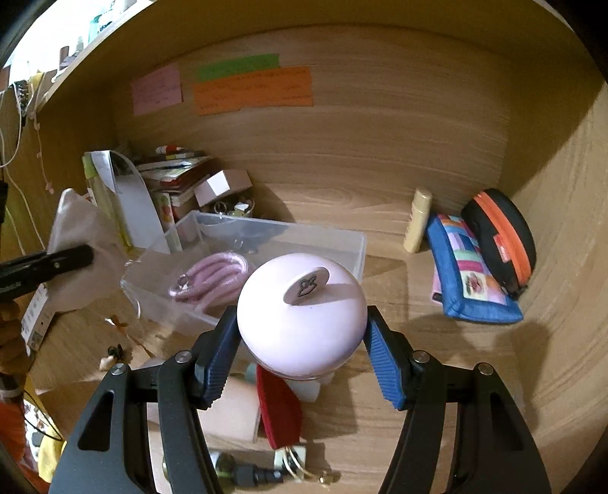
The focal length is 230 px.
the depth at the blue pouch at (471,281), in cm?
The depth is 21.3 cm.
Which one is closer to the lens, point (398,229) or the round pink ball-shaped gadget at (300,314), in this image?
The round pink ball-shaped gadget at (300,314) sits closer.
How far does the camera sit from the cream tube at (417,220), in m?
Around 0.312 m.
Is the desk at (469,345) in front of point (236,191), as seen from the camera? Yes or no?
Yes.
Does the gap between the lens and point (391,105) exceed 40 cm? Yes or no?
No.
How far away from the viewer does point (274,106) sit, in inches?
Around 12.3 in.
